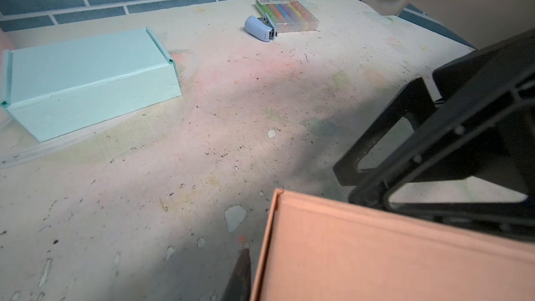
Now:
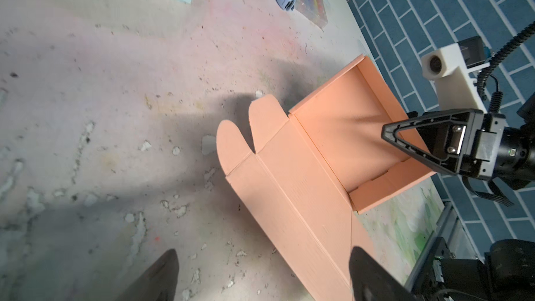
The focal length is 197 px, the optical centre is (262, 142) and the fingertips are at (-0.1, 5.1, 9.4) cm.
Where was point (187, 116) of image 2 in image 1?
[203, 198]
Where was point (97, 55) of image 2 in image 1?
[114, 186]
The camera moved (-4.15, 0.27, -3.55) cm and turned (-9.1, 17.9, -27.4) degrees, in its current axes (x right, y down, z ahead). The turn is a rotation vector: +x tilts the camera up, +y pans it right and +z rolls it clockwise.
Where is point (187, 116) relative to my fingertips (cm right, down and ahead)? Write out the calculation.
In image 1: (203, 198)
Lens distortion: small
Without the rotation = (203, 198) rotated by (9.1, -17.9, 27.4) degrees = (115, 119)
Shift in x = 115 - 187 = -72 px
Pixels from centre = 115 - 262 = -147 px
Depth = (focal length · move right - pixels from centre · move ahead) / shift = (197 · (-4.15) - (-147) · (-3.55)) / (-72) = (-817.55 - 521.85) / (-72) = -1339.4 / (-72) = 18.6 cm
Right of the camera ≈ -7.1 cm
Down from the camera ≈ -2.3 cm
Offset = (right, down, depth) - fingertips = (-7.1, -2.3, 18.6) - (-0.1, 5.1, 9.4) = (-7.0, -7.4, 9.2) cm
Between the fingers? no
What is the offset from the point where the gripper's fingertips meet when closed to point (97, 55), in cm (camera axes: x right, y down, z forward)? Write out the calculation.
In image 1: (114, 186)
Lens distortion: small
Without the rotation = (114, 186) rotated by (9.1, -17.9, 27.4) degrees = (-15, 46)
Shift in x = -15 - 97 = -112 px
Pixels from centre = -15 - 262 = -277 px
Depth = (focal length · move right - pixels from centre · move ahead) / shift = (197 · (-4.15) - (-277) · (-3.55)) / (-112) = (-817.55 - 983.35) / (-112) = -1800.9 / (-112) = 16.1 cm
Right of the camera ≈ -13.5 cm
Down from the camera ≈ -6.7 cm
Offset = (right, down, depth) - fingertips = (-13.5, -6.7, 16.1) - (-0.1, 5.1, 9.4) = (-13.4, -11.8, 6.7) cm
Between the fingers? no
